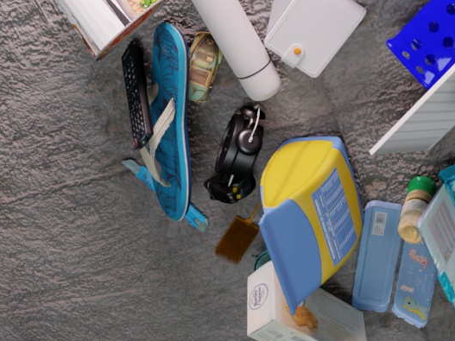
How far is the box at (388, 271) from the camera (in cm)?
120.0
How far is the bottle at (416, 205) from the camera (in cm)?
108.9
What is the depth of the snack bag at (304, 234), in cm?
108.0
